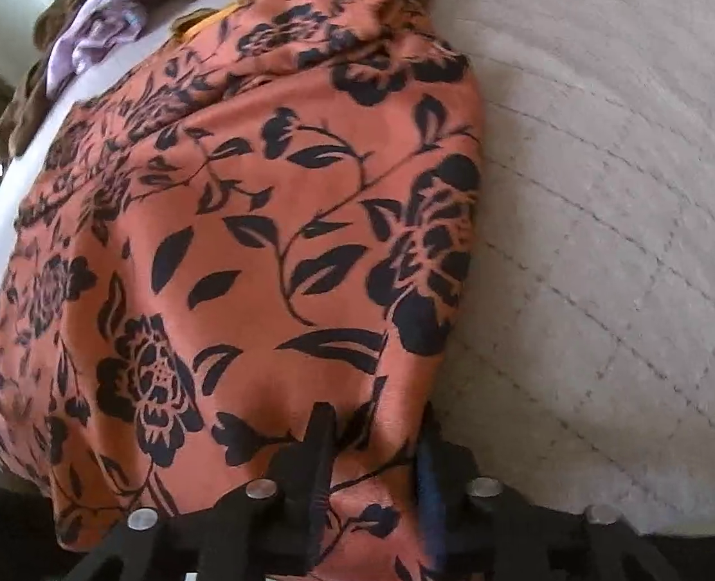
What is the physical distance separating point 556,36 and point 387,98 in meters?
0.11

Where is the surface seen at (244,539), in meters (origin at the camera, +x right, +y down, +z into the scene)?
(-0.021, 0.045, 0.060)

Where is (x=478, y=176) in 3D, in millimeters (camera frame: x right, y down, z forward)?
(44, -42, 137)

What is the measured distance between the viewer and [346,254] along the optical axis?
5.63 inches

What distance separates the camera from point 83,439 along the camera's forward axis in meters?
0.15

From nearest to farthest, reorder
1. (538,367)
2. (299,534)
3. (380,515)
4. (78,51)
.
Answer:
(299,534), (380,515), (538,367), (78,51)

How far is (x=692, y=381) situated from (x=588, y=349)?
41 mm

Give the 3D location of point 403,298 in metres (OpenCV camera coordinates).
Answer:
(0.014, 0.002, 0.122)

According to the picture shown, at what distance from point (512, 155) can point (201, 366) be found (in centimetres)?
14.9

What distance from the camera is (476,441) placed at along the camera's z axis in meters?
0.11

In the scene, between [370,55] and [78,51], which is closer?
[370,55]

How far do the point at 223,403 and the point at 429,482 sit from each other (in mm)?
78

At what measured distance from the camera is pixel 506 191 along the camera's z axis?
14.4cm

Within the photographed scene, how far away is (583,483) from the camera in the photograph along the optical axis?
95 mm

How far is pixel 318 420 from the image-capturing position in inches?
4.15

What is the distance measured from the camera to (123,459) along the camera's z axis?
0.14m

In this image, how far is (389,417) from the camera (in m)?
0.10

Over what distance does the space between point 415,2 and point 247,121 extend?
0.475 ft

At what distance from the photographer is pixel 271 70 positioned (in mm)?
199

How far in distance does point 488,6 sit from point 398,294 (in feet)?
0.70

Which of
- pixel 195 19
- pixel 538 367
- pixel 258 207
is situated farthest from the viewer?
pixel 195 19

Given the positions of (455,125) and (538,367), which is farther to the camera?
(455,125)

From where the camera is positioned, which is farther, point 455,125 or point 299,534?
point 455,125
